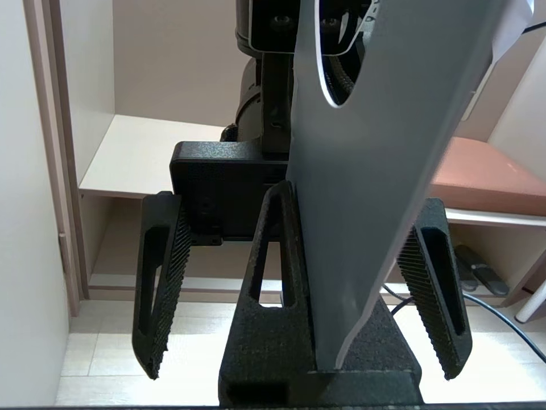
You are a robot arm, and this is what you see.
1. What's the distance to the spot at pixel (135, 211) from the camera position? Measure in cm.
137.5
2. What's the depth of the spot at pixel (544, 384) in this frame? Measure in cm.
123.9
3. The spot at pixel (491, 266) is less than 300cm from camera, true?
yes
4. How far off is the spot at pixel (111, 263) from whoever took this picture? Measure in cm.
116.8
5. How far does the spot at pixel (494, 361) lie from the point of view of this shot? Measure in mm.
1263
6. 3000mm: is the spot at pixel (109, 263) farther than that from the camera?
no
